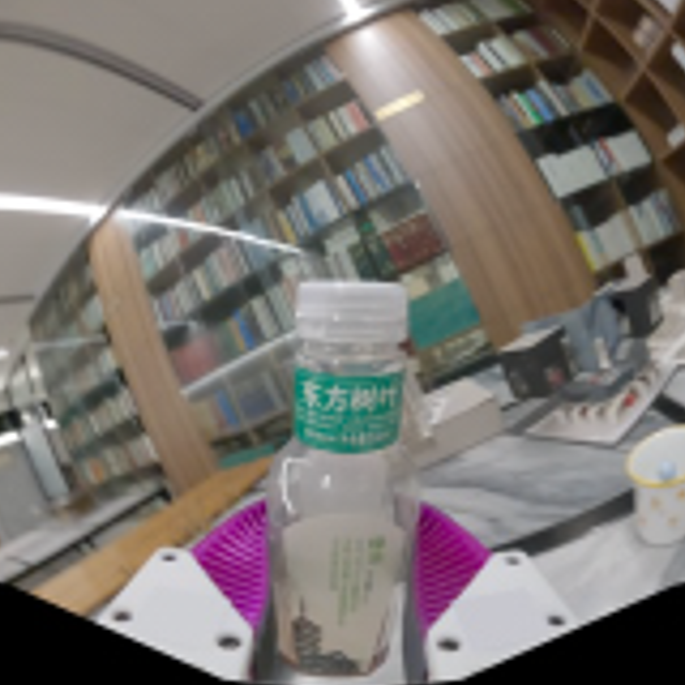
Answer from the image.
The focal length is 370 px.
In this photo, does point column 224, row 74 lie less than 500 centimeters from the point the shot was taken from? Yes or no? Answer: Yes.
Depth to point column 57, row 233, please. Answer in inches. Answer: Approximately 115.7 inches.
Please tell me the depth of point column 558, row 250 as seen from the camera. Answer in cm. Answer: Approximately 191.8 centimeters.
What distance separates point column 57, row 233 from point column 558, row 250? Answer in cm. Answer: Approximately 444.3 centimeters.
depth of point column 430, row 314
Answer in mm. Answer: Approximately 2210 millimeters.
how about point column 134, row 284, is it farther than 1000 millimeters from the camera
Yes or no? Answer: Yes.
